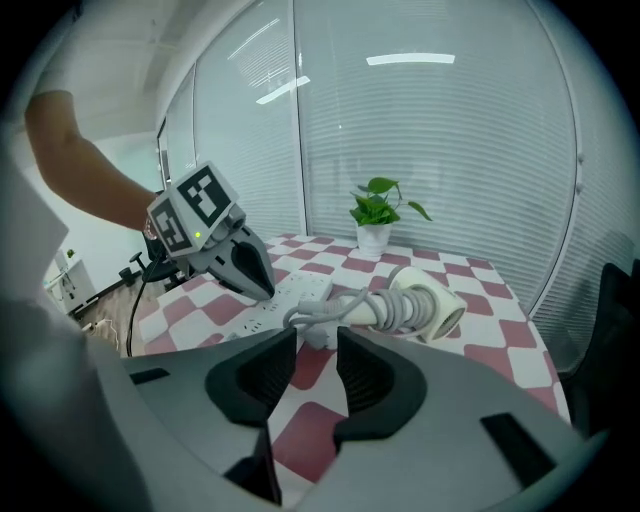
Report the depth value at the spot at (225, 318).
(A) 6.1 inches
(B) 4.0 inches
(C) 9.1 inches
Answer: C
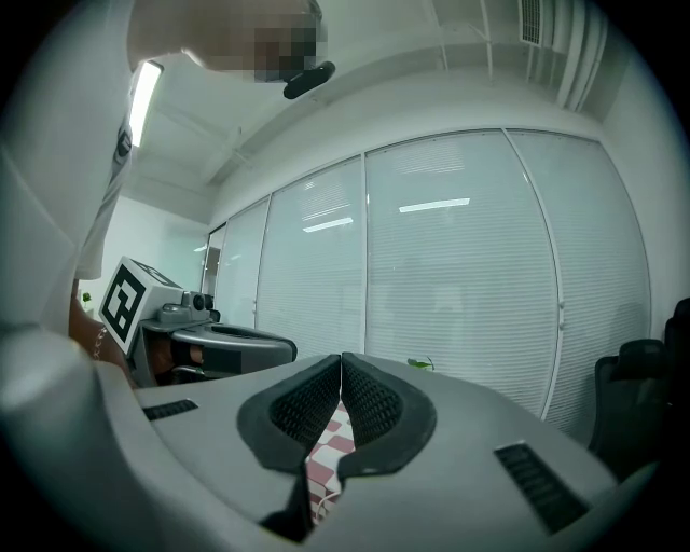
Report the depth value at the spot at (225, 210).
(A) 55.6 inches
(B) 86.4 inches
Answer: B
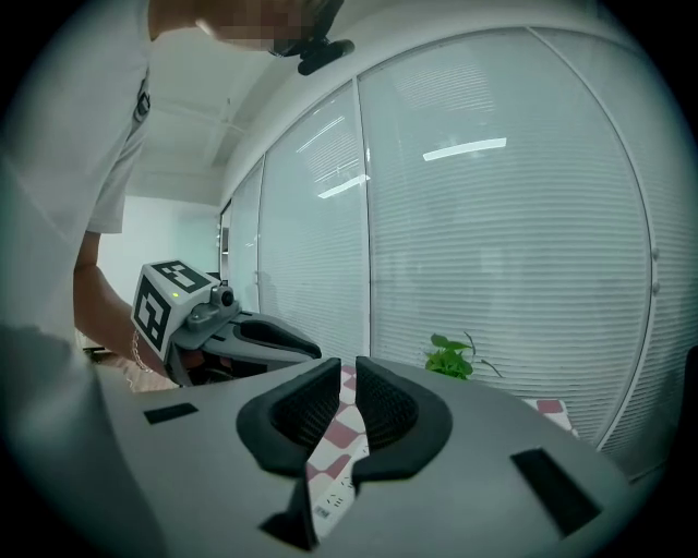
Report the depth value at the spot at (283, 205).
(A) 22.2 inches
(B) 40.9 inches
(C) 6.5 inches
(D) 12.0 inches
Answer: B
